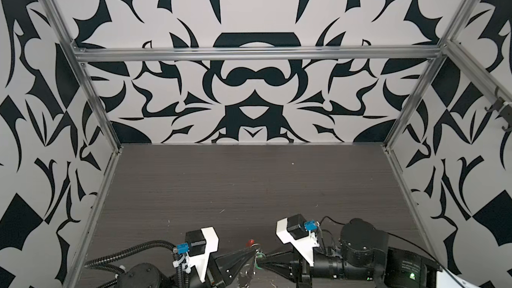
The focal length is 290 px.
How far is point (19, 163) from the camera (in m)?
0.737
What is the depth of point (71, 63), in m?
0.961
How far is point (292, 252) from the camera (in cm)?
52.8
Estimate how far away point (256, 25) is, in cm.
90.2
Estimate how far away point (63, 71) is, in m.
0.959
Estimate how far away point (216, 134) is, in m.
1.240
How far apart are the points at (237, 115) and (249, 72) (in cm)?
19.7
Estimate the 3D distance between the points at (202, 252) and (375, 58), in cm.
90.9
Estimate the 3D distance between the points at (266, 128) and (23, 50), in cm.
83.3
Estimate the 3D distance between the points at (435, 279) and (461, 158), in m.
0.597
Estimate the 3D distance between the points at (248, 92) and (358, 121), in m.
0.476
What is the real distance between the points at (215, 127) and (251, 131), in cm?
15.4
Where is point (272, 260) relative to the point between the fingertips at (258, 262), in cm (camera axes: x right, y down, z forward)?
2.6, -1.0, -2.5
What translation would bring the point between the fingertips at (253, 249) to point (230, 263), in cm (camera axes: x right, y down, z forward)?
-4.3, 1.7, -3.1
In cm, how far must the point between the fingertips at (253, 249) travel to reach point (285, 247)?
5.8
